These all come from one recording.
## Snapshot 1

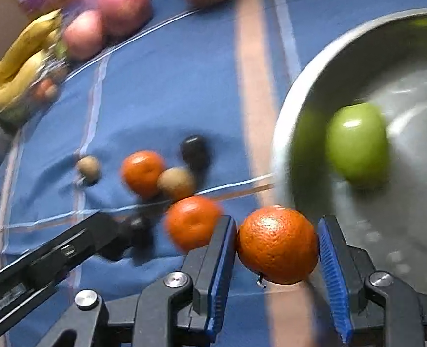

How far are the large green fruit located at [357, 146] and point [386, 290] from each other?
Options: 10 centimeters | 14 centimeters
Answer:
10 centimeters
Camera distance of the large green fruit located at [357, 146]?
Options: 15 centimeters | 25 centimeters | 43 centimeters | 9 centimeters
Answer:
15 centimeters
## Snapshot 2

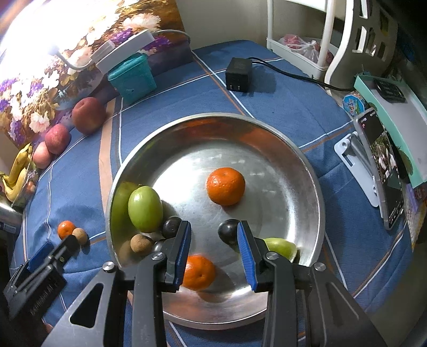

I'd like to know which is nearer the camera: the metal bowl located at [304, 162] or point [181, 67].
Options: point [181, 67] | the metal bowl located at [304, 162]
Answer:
the metal bowl located at [304, 162]
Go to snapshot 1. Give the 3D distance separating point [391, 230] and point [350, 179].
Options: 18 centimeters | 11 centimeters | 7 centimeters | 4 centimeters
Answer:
4 centimeters
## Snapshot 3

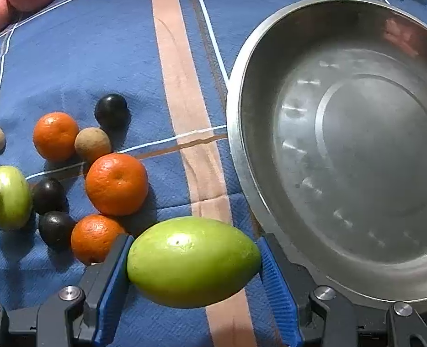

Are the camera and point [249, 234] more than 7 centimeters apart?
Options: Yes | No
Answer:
Yes
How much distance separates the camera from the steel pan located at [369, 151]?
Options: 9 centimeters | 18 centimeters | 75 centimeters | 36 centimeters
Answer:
18 centimeters
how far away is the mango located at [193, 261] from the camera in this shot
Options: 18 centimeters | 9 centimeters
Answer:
9 centimeters
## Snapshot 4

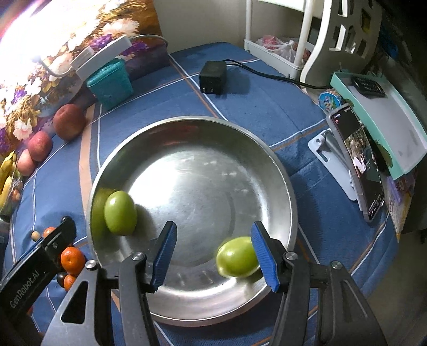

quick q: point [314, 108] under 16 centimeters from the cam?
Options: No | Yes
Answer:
No
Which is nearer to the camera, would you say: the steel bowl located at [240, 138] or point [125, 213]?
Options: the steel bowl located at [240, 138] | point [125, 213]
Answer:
point [125, 213]
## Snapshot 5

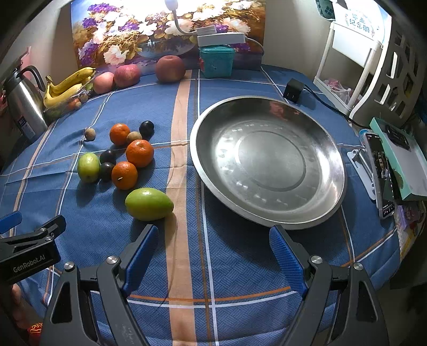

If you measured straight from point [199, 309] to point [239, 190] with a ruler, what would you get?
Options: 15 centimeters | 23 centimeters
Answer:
15 centimeters
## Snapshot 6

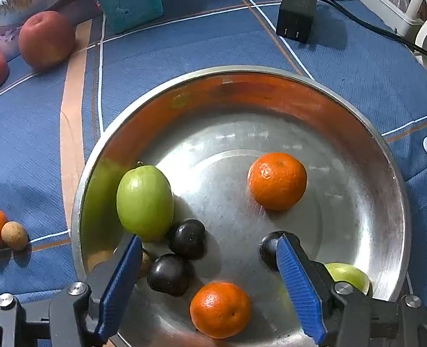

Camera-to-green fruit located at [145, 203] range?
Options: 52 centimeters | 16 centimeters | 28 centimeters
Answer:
16 centimeters
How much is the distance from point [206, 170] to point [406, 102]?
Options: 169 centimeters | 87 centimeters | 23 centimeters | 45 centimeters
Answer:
23 centimeters
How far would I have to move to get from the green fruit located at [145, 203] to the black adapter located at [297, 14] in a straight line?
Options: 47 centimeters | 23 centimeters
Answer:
23 centimeters
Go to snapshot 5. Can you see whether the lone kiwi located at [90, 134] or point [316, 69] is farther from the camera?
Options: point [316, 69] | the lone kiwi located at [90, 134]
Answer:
point [316, 69]
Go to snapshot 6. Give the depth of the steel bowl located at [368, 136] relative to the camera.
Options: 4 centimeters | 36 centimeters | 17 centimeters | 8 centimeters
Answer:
17 centimeters
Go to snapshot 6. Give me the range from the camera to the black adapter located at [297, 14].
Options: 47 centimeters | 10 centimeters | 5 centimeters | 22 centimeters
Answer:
22 centimeters
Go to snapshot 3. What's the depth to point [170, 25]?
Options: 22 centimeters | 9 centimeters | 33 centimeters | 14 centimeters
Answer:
22 centimeters
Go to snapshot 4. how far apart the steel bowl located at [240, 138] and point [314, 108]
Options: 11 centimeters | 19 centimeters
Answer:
19 centimeters
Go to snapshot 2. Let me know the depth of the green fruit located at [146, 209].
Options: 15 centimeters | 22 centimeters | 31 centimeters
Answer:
15 centimeters
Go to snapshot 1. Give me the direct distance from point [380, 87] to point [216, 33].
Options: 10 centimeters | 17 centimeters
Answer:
17 centimeters
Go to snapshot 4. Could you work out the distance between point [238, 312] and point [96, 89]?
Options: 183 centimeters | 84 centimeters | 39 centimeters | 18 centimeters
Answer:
39 centimeters
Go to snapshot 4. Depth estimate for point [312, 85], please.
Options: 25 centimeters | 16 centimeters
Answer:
25 centimeters
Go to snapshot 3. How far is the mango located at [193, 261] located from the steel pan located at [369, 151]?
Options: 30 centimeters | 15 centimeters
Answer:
15 centimeters
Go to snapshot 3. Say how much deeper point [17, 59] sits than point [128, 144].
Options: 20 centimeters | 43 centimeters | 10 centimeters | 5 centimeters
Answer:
5 centimeters
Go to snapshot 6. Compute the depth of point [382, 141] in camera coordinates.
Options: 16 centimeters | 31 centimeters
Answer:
16 centimeters
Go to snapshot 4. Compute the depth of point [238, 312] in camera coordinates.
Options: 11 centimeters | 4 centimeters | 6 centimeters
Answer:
11 centimeters
